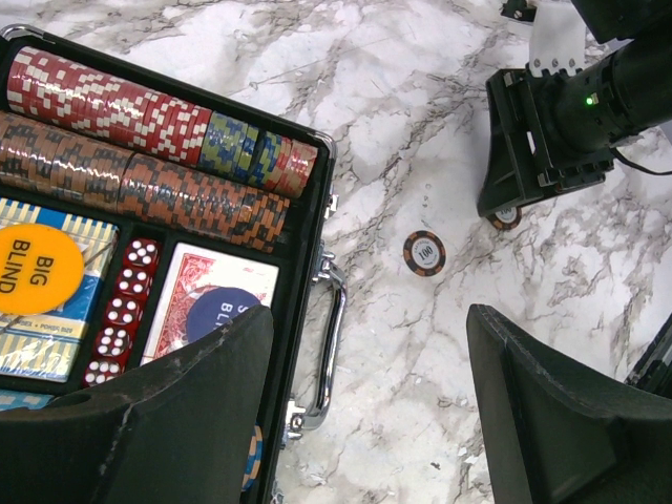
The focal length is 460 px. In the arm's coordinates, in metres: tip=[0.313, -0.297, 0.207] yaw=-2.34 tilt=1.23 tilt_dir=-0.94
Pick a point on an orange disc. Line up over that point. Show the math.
Orange disc: pixel (25, 269)
Going straight down, the gripper lands at: (263, 362)
Gap right in the picture ≈ -0.132 m
Gap up in the picture ≈ 0.039 m
Picture right, in the arm's axes = (cos(yaw), sin(yaw)) = (cos(-2.34), sin(-2.34)) = (-0.696, -0.718)
Picture up, in the arm's axes = (-sin(yaw), cos(yaw)) = (0.718, -0.696)
Move = gap right × picture right + gap up × picture up = -0.132 × (-0.696, -0.718) + 0.039 × (0.718, -0.696) = (0.120, 0.068) m
New position = tip + move = (0.313, -0.297) + (0.120, 0.068) = (0.433, -0.229) m
Length of the move = √(0.120² + 0.068²) = 0.138 m
Lined up to begin with (within 0.02 m)? 0.138 ≥ 0.02, so no
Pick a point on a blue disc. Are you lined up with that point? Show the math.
Blue disc: pixel (212, 313)
Going straight down, the gripper lands at: (263, 362)
Gap right in the picture ≈ -0.039 m
Gap up in the picture ≈ 0.024 m
Picture right, in the arm's axes = (cos(yaw), sin(yaw)) = (cos(-2.34), sin(-2.34)) = (-0.696, -0.718)
Picture up, in the arm's axes = (-sin(yaw), cos(yaw)) = (0.718, -0.696)
Move = gap right × picture right + gap up × picture up = -0.039 × (-0.696, -0.718) + 0.024 × (0.718, -0.696) = (0.044, 0.011) m
New position = tip + move = (0.313, -0.297) + (0.044, 0.011) = (0.357, -0.286) m
Length of the move = √(0.044² + 0.011²) = 0.045 m
Lined up (within 0.02 m)? 0.045 ≥ 0.02, so no
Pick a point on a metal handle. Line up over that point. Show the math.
Metal handle: pixel (333, 324)
Going straight down, the gripper lands at: (263, 362)
Gap right in the picture ≈ 0.046 m
Gap up in the picture ≈ 0.027 m
Picture right, in the arm's axes = (cos(yaw), sin(yaw)) = (cos(-2.34), sin(-2.34)) = (-0.696, -0.718)
Picture up, in the arm's axes = (-sin(yaw), cos(yaw)) = (0.718, -0.696)
Move = gap right × picture right + gap up × picture up = 0.046 × (-0.696, -0.718) + 0.027 × (0.718, -0.696) = (-0.013, -0.052) m
New position = tip + move = (0.313, -0.297) + (-0.013, -0.052) = (0.300, -0.349) m
Length of the move = √((-0.013)² + (-0.052)²) = 0.054 m
Lined up to begin with (within 0.02 m)? 0.054 ≥ 0.02, so no
